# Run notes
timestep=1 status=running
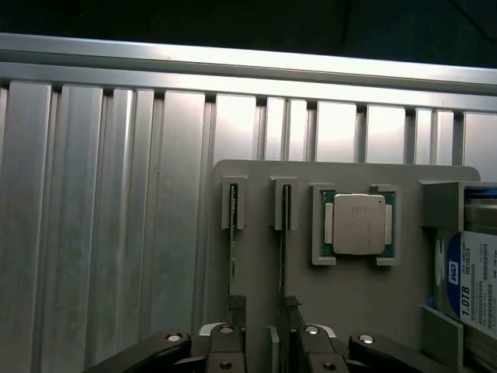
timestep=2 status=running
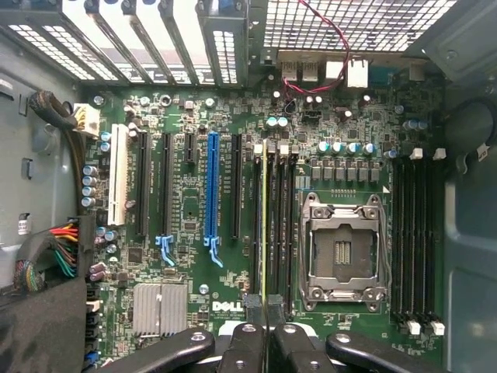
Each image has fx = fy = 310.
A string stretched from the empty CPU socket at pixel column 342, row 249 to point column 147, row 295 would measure 17.4 cm.
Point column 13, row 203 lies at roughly 20.2 cm from the camera.
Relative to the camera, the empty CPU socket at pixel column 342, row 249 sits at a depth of 26.9 cm.
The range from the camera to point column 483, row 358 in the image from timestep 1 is 18.0 cm.
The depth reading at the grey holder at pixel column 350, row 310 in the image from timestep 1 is 22.9 cm.
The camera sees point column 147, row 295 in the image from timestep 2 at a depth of 26.0 cm.
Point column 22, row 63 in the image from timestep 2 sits 20.5 cm from the camera.
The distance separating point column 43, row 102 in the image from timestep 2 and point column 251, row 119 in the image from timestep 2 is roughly 16.0 cm.
